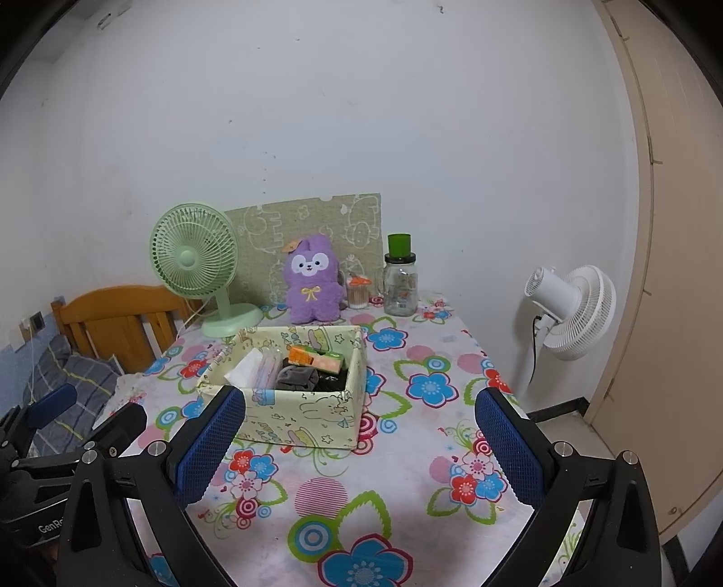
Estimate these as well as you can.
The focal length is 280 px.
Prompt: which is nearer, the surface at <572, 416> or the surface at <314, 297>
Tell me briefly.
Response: Closer: the surface at <314, 297>

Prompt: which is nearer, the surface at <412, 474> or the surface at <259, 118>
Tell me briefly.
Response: Closer: the surface at <412, 474>

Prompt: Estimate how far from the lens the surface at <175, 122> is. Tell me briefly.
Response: It's 0.539 meters away.

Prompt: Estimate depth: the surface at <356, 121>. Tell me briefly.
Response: Roughly 0.590 meters from the viewpoint.

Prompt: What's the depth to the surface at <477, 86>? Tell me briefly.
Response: Roughly 0.536 meters.

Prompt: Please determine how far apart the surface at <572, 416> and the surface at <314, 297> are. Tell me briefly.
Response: About 1.407 meters.

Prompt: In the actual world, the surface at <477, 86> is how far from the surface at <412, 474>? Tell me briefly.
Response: Somewhere around 0.892 meters.

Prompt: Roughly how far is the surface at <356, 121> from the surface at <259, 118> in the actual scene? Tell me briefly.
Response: Looks like 0.258 meters.

